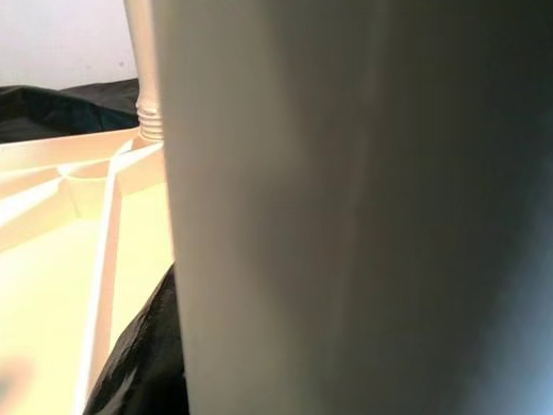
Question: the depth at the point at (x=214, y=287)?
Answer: roughly 6.0 cm

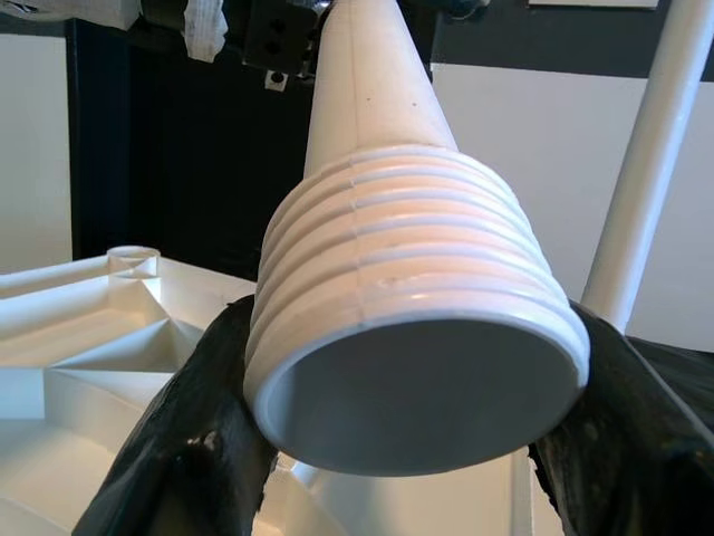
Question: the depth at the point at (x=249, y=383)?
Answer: roughly 6.1 cm

